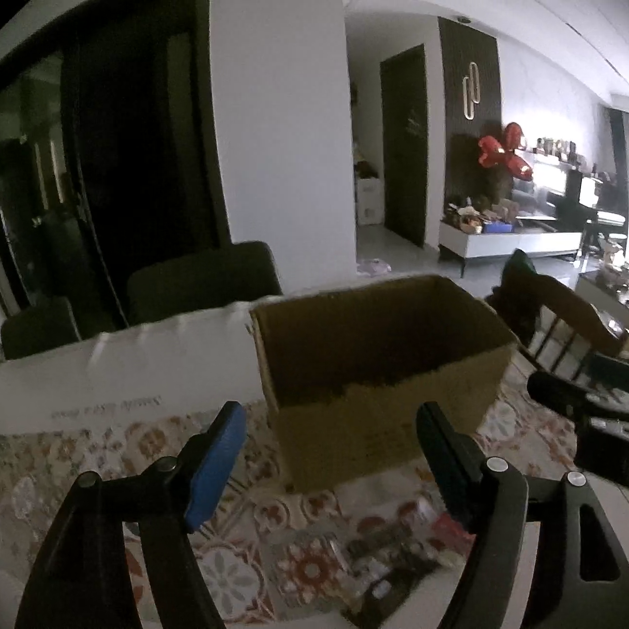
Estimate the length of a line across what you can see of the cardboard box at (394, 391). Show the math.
Actual size ~ 20.0 cm
Edge pixels: (374, 283), (407, 460)
Size in pixels = sqrt((407 - 374)**2 + (460 - 283)**2) = 180 px
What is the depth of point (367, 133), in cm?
317.6
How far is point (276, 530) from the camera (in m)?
0.250
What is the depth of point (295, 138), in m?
1.093
